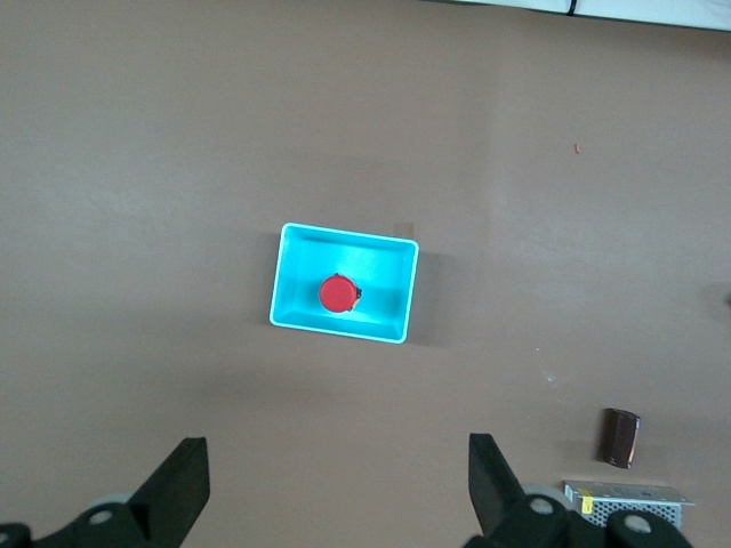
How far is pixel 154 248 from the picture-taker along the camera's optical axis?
0.535 m

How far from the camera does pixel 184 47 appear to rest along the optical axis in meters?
0.526

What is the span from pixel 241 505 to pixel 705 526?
56.3 cm

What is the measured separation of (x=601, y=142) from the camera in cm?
51.7

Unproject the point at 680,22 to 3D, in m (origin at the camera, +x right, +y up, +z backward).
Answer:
(0.359, 0.296, -0.507)

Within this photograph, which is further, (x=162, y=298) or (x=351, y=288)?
(x=162, y=298)

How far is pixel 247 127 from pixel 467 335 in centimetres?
36.2

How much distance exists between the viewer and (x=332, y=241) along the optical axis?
0.528m

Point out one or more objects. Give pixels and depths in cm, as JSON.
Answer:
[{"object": "cyan tray", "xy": [395, 300], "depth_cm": 53.5}, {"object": "red button", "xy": [335, 293], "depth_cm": 45.9}]

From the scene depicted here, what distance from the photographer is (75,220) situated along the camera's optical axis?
53.6cm

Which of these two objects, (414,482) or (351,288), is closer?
(351,288)

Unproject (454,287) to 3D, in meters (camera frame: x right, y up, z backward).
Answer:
(0.101, -0.010, -0.528)

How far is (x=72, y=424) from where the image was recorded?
546 mm

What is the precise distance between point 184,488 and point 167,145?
0.496m

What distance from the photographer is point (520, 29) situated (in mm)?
515

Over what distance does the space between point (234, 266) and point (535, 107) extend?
0.403m

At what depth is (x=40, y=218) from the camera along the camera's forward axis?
537 millimetres
